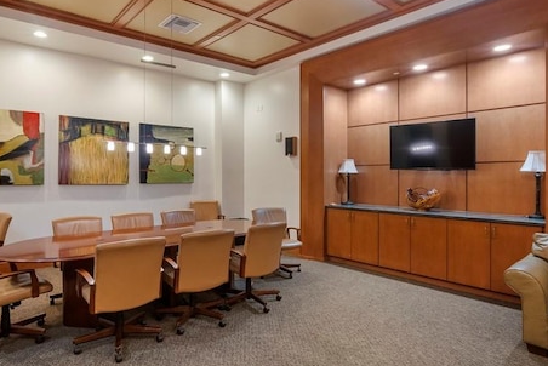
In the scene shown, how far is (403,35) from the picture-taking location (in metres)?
4.59

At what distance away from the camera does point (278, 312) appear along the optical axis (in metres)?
3.64

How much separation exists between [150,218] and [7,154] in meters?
2.29

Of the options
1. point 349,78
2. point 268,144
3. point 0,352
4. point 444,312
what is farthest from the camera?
point 268,144

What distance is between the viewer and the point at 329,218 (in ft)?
18.7

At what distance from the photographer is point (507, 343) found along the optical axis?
3065mm

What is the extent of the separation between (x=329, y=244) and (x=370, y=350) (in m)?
2.85

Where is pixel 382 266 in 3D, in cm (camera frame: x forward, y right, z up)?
(508, 152, -117)

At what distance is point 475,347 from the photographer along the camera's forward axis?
9.84ft

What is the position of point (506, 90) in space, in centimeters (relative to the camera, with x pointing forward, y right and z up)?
(452, 289, 117)

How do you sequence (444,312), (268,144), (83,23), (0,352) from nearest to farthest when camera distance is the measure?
(0,352)
(444,312)
(83,23)
(268,144)

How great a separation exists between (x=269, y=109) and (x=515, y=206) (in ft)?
13.3

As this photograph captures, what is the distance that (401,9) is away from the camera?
4391 millimetres

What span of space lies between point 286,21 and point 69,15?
2.86 meters

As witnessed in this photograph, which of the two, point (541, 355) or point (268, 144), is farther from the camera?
point (268, 144)

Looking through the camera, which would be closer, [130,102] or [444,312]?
[444,312]

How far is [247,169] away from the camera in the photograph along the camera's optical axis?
23.4 feet

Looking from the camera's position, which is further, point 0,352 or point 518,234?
point 518,234

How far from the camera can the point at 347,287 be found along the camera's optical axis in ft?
14.6

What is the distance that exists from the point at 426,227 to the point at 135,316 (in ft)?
11.8

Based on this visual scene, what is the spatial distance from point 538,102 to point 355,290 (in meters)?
3.11

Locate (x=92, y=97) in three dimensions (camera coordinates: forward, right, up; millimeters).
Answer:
(5440, -2953, 1391)

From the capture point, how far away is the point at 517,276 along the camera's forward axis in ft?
9.56
